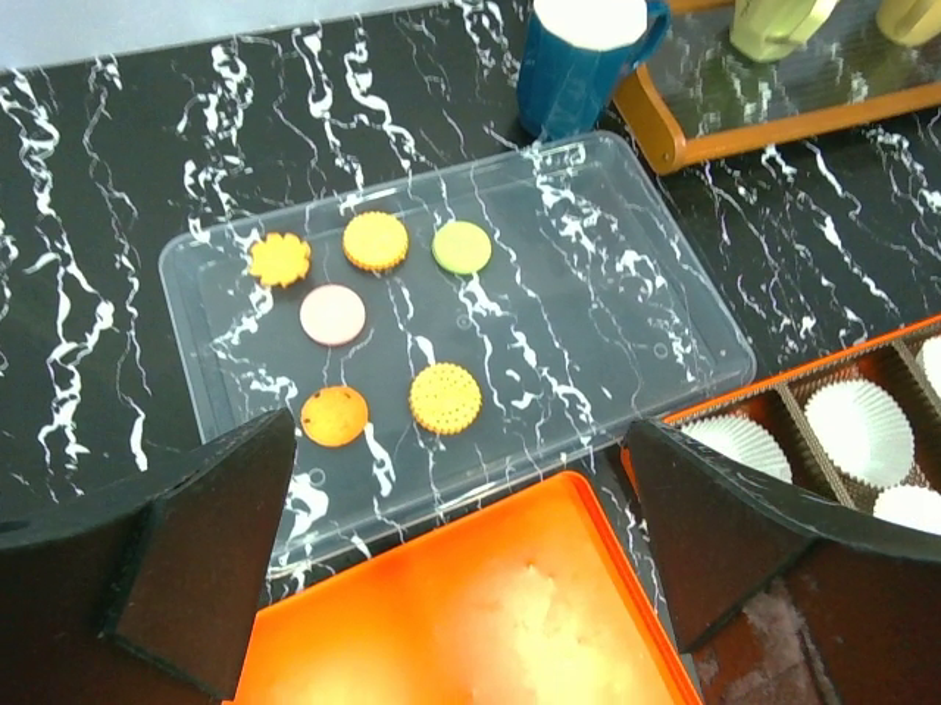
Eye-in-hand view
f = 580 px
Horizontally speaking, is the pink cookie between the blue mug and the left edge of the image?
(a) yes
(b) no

(a)

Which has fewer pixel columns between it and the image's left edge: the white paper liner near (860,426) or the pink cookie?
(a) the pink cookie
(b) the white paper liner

(a)

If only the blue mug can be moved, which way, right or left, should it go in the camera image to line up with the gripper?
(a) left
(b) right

(a)

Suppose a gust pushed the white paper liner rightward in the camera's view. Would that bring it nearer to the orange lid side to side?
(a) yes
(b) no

(b)

